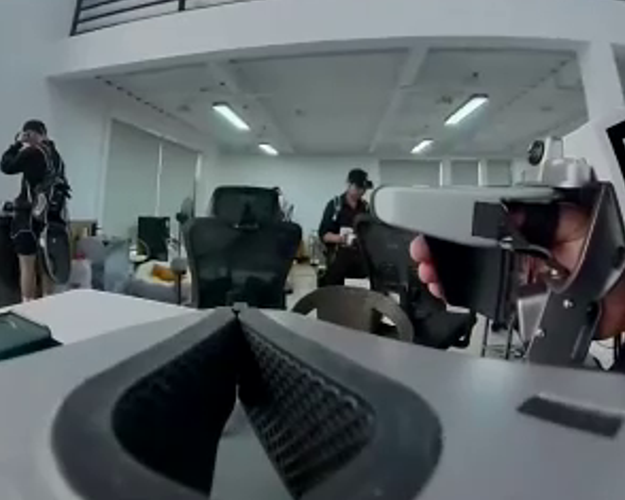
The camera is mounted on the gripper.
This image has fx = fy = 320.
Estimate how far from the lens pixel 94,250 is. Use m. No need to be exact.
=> 3.48
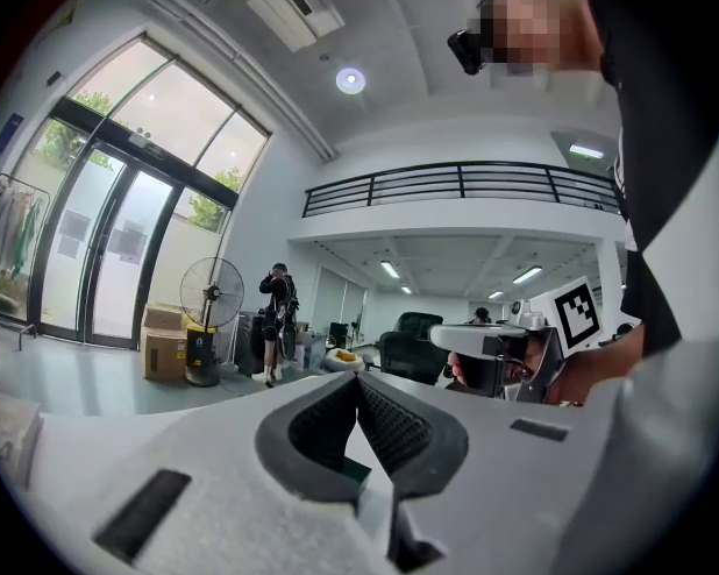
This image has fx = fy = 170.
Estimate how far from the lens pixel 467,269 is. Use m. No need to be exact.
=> 4.21
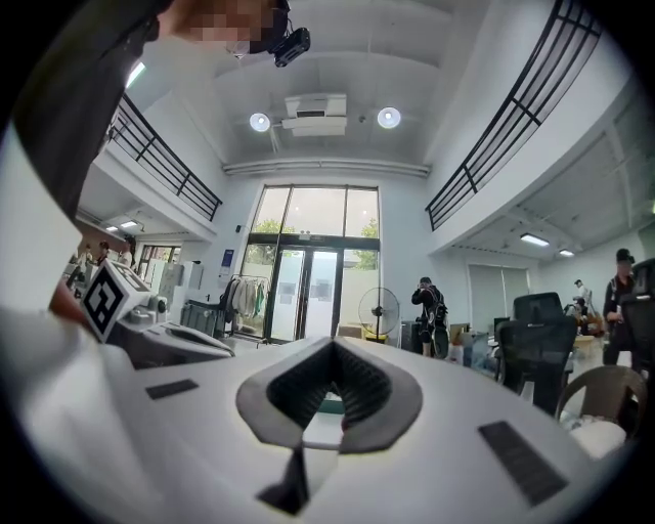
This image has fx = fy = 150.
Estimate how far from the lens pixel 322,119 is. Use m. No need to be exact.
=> 3.06
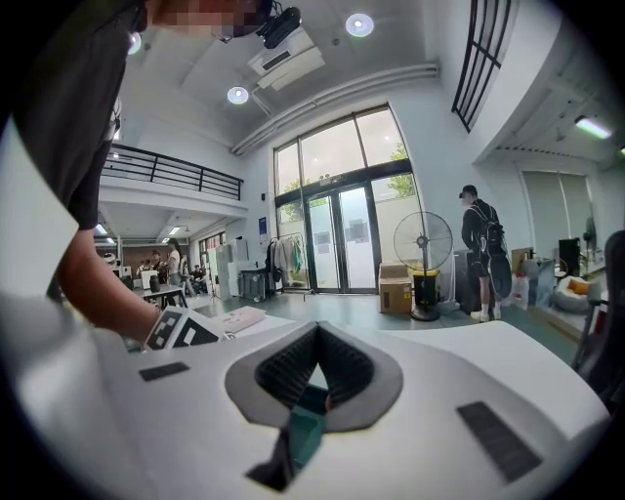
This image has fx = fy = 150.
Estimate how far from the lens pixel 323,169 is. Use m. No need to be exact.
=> 3.51
